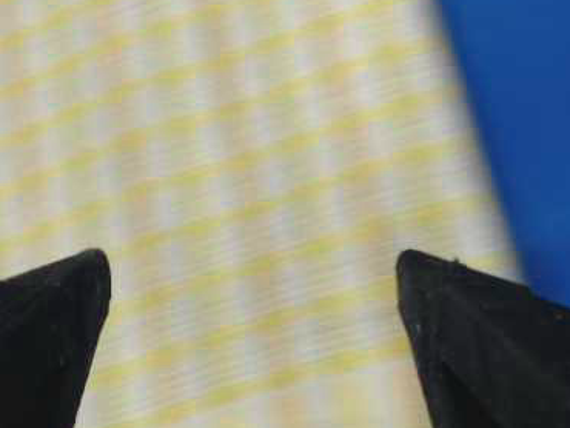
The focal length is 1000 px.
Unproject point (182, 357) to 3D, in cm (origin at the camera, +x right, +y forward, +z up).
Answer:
(-2.5, 24.2, -3.5)

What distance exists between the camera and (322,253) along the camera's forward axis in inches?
9.49

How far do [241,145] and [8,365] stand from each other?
152 mm

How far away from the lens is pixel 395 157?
244mm

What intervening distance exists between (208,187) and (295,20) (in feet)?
0.159

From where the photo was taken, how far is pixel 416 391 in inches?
9.00

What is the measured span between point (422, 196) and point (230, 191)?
4.8 centimetres

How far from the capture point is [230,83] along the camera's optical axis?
0.844 ft

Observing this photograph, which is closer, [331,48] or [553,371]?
[553,371]

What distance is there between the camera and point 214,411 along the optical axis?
23.7 centimetres

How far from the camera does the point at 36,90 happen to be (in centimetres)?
26.8

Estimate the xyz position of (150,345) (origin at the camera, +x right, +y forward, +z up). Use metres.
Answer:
(-0.033, 0.244, -0.032)

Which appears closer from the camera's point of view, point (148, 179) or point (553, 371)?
point (553, 371)

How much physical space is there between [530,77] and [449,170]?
3.0 cm

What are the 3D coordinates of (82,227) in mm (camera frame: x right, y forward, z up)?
(-52, 256, -3)

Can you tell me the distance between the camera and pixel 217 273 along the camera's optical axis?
0.805 feet

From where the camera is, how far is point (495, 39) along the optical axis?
246 millimetres

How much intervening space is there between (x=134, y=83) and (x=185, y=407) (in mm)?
86

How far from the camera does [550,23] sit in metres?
0.244

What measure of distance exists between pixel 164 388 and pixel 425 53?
10.4cm

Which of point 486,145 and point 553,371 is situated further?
point 486,145
